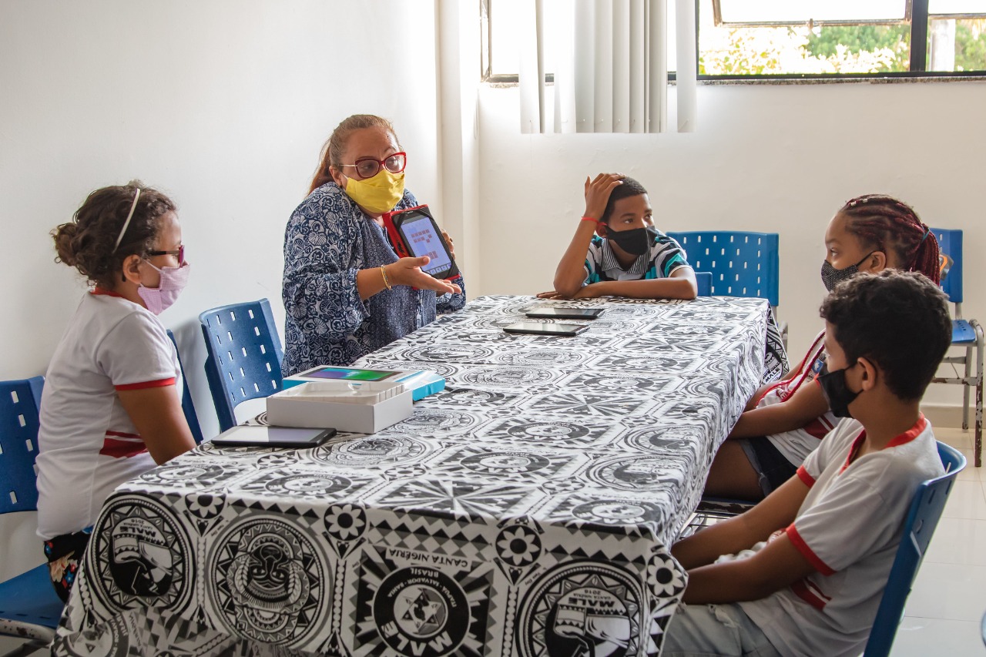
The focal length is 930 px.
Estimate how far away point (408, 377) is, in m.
1.848
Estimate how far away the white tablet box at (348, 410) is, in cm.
164.0
